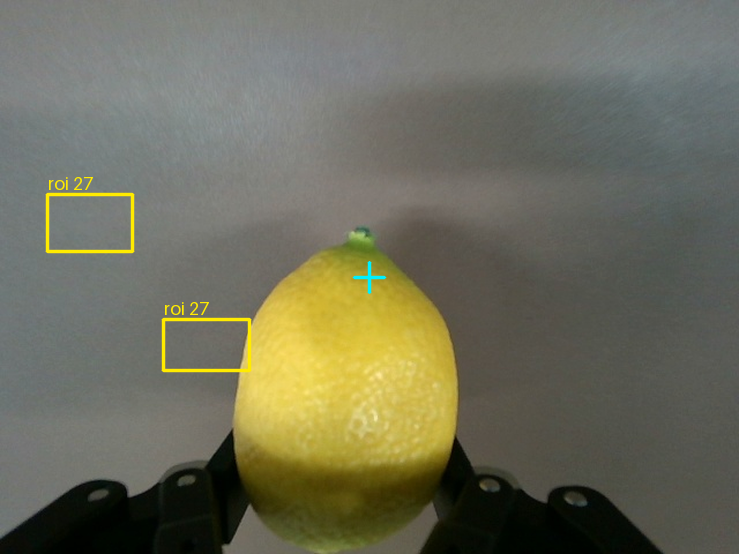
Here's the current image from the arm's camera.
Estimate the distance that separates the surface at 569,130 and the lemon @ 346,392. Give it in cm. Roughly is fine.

14

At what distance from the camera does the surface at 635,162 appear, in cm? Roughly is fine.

18

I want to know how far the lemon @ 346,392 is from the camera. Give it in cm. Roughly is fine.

10

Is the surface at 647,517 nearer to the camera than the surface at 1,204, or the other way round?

surface at 1,204

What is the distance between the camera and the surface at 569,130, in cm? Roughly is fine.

18

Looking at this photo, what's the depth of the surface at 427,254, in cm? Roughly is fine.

20

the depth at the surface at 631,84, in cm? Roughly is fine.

17

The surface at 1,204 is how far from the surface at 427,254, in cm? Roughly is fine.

19

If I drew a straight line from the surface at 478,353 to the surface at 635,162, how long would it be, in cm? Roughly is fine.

11

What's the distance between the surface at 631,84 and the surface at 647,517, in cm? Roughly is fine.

22

